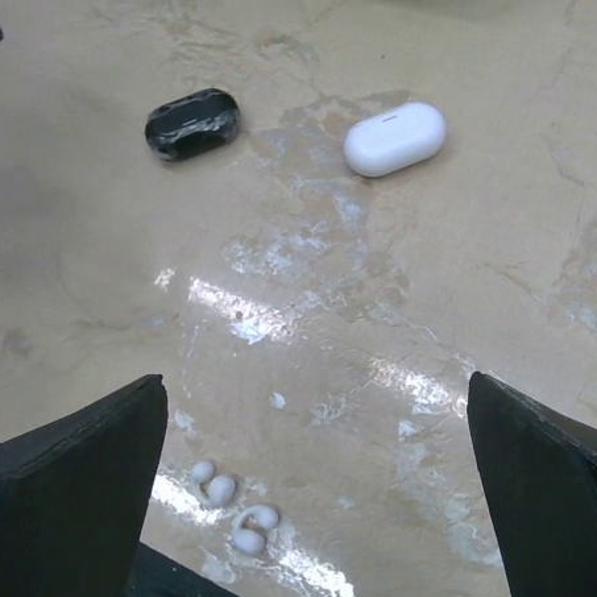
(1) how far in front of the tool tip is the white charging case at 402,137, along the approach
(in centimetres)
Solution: 21 centimetres more.
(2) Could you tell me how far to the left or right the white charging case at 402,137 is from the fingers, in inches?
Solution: I'd say 2 inches to the right.
